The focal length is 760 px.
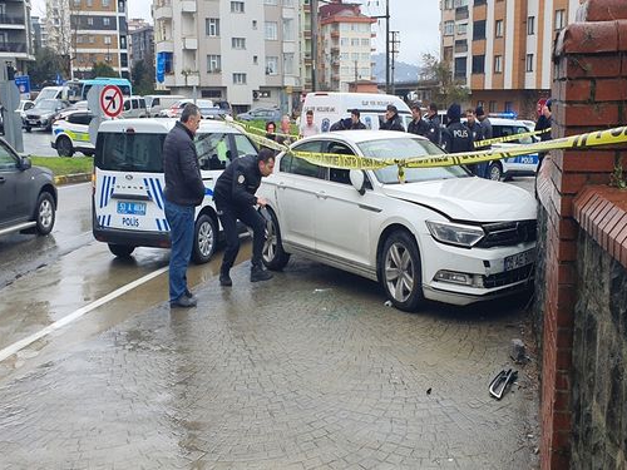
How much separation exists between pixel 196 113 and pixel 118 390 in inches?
139

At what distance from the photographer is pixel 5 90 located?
2117 cm

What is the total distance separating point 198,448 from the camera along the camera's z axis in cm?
482

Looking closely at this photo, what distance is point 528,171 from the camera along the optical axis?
21660 mm

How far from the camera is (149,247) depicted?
35.2 feet

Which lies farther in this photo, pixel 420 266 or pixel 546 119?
pixel 546 119

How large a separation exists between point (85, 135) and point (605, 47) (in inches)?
1003

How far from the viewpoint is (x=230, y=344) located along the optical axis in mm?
6855

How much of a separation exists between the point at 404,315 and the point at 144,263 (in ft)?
14.2

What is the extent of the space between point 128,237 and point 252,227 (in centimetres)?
183

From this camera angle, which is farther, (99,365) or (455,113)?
(455,113)

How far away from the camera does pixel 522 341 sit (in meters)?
6.59

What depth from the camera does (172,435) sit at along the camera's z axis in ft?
16.4

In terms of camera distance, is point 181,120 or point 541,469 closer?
point 541,469

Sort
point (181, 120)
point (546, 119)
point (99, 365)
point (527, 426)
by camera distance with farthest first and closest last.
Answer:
point (546, 119)
point (181, 120)
point (99, 365)
point (527, 426)

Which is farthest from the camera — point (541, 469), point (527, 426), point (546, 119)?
point (546, 119)

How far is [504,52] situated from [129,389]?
63.9 m

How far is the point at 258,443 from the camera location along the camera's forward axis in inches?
192

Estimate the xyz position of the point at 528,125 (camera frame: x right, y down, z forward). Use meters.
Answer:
(6.99, -3.54, 24.51)

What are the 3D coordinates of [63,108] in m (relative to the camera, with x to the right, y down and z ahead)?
(-14.72, -7.46, 45.30)

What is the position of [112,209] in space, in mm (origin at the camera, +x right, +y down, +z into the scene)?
(-2657, -331, 10143)

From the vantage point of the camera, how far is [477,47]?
7018 cm

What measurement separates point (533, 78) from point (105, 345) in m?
59.2
